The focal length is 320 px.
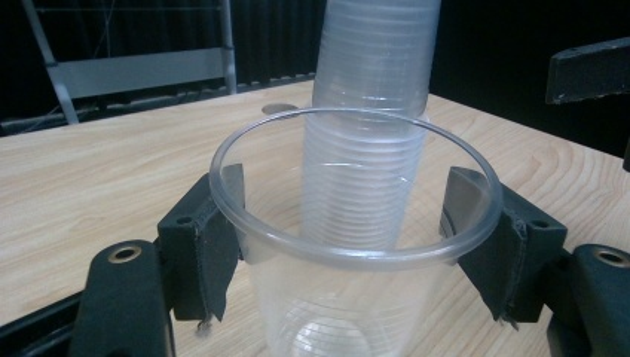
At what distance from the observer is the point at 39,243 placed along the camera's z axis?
0.693 feet

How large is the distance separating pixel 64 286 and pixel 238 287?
9.9cm

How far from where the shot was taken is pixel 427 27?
0.15 m

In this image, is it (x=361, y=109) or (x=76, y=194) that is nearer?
(x=361, y=109)

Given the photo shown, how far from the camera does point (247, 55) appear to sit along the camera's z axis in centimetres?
233.7

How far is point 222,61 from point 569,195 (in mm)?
1712

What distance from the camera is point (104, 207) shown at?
24.6 centimetres

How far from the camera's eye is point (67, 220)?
23.1 cm

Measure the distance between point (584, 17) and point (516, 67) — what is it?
0.472 feet

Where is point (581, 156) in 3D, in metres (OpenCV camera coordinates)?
(0.311, -0.025, 0.370)

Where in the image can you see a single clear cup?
(349, 253)

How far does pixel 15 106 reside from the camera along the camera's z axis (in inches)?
64.45

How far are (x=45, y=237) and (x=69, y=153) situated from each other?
0.12m

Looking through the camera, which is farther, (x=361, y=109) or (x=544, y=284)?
(x=361, y=109)

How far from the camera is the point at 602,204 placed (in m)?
0.29

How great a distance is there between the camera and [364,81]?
0.15 metres

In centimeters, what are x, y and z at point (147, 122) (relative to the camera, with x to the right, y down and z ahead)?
(-19.6, -6.5, 37.8)

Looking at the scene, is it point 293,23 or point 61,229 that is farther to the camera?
point 293,23
